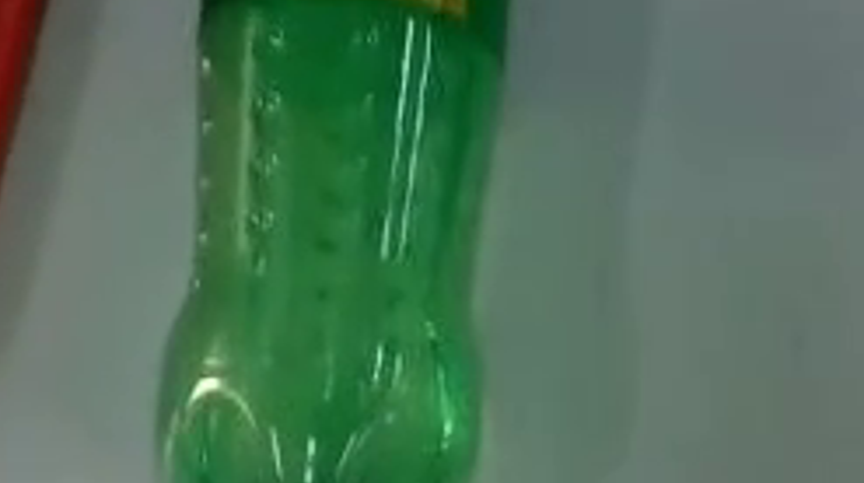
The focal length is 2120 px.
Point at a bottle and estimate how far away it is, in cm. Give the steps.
Position in the image: (320, 379)
Edges: (202, 57), (502, 80)
Size in pixels = sqrt((502 - 202)^2 + (80 - 57)^2) = 301 px
Real size: about 5.9 cm
Distance = focal length * real size / size in pixels = 2120 * 5.9 / 301 = 41.6 cm
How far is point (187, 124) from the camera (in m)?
0.461
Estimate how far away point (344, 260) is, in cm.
40.1
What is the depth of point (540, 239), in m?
0.452
